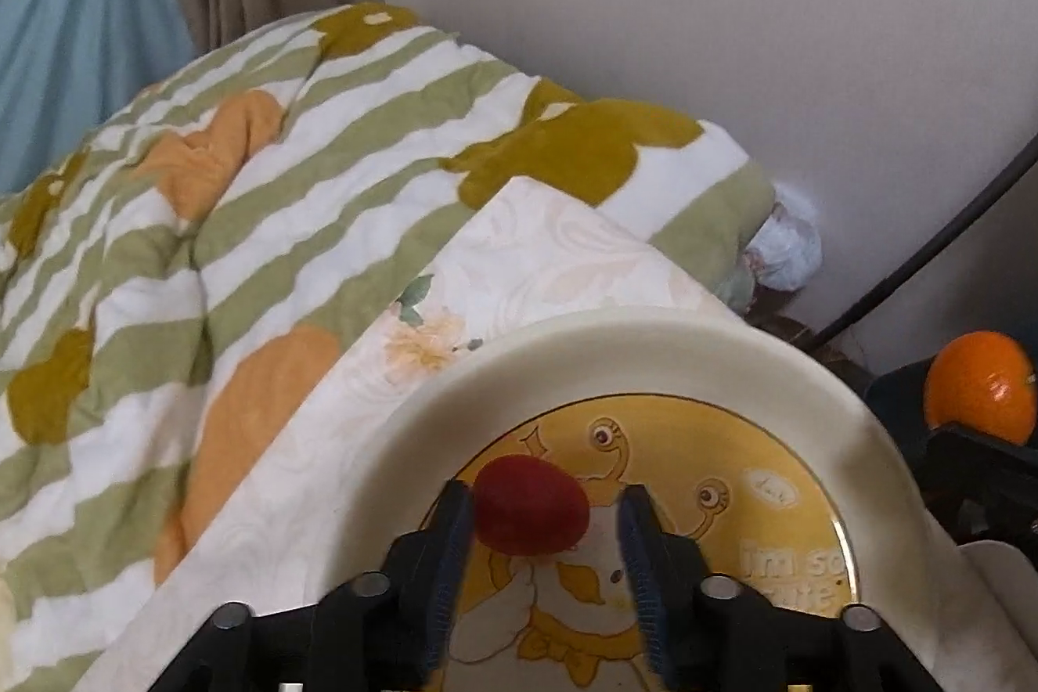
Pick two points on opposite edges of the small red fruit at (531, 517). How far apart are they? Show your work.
Real size ~ 2.9 cm
Edges: (523, 455), (537, 555)
Size in pixels = sqrt((537 - 523)**2 + (555 - 455)**2) = 101 px
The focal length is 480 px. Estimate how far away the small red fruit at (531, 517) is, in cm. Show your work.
Depth = focal length * real size / size in pixels = 480 * 2.9 / 101 = 13.8 cm
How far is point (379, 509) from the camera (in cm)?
12.5
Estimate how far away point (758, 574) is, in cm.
14.3
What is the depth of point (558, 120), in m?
0.384
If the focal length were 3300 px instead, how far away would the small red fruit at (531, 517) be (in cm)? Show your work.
Depth = focal length * real size / size in pixels = 3300 * 2.9 / 101 = 94.8 cm
